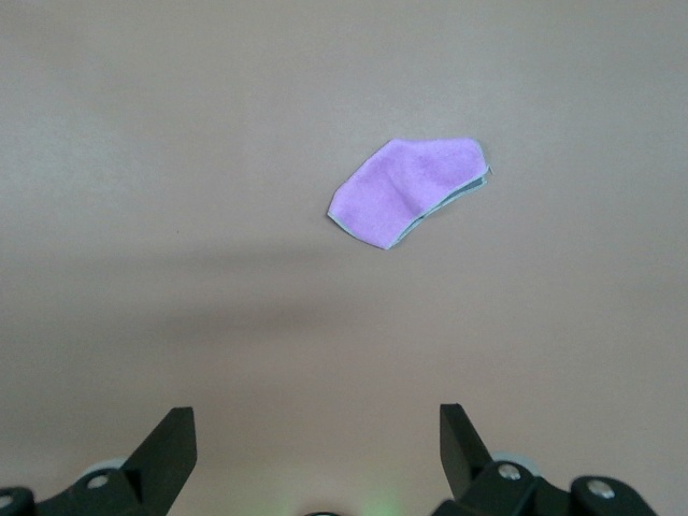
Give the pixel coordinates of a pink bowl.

Not in the image

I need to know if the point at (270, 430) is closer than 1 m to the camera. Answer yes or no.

Yes

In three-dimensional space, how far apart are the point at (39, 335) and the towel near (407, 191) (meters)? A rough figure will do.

0.62 m

